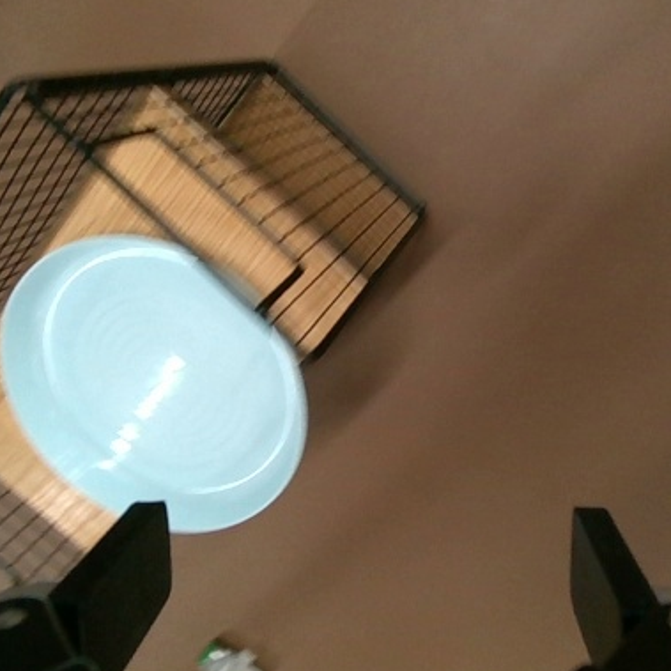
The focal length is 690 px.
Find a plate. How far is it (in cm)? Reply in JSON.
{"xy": [147, 383], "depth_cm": 39.9}
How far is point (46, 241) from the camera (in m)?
0.382
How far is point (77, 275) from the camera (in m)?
0.376
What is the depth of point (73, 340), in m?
0.394
